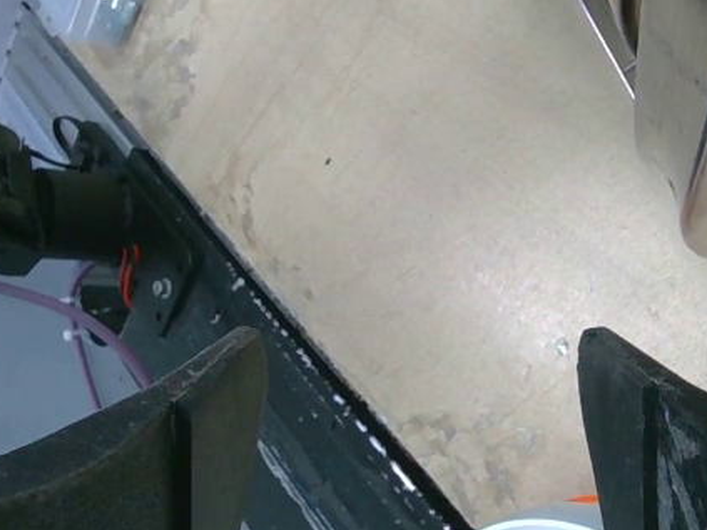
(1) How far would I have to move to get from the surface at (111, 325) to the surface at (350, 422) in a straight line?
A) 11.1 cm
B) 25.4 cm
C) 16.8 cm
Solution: B) 25.4 cm
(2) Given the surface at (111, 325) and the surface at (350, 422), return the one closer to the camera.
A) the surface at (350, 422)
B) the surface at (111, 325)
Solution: A) the surface at (350, 422)
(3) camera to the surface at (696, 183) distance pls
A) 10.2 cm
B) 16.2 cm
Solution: A) 10.2 cm
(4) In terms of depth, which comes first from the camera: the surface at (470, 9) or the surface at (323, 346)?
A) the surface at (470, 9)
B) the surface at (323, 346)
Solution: A) the surface at (470, 9)
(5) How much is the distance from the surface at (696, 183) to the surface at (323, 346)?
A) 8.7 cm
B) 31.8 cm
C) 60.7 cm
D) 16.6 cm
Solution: B) 31.8 cm
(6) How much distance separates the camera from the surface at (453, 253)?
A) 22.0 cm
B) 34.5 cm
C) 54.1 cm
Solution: B) 34.5 cm
